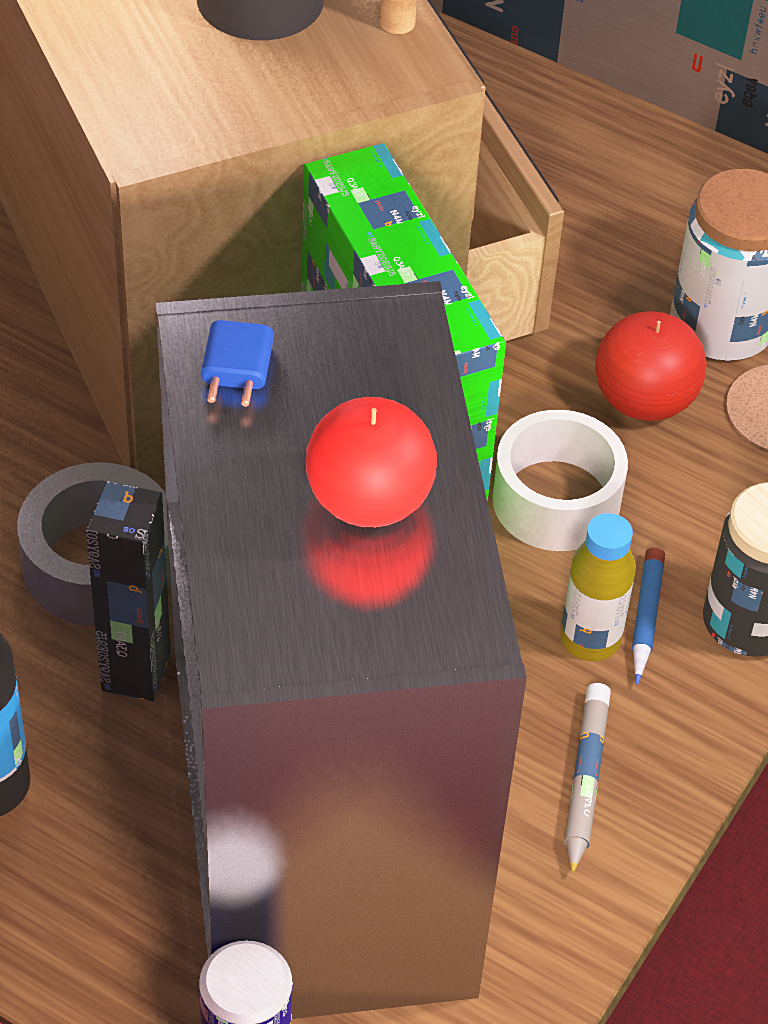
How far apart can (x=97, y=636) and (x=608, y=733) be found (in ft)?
1.163

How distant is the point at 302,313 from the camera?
137.7cm

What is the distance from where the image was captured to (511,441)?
5.666ft

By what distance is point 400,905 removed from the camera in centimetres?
139.3

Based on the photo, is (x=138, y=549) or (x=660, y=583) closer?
(x=138, y=549)

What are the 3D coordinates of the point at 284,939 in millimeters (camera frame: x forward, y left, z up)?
(1405, 59, -253)

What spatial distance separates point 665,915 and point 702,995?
2.197 ft

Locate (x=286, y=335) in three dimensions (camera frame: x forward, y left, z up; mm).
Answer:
(1366, 56, 101)

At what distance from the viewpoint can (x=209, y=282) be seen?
5.303 feet

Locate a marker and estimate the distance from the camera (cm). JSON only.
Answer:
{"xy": [587, 772], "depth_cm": 158.9}

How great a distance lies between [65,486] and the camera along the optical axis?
1.685m

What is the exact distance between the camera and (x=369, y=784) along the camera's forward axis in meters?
1.283

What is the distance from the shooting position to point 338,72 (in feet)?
5.225

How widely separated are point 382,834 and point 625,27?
909 mm

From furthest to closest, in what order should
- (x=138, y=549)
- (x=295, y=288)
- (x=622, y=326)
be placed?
(x=622, y=326), (x=295, y=288), (x=138, y=549)

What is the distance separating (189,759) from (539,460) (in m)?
0.369

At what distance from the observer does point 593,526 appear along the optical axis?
1.588 metres
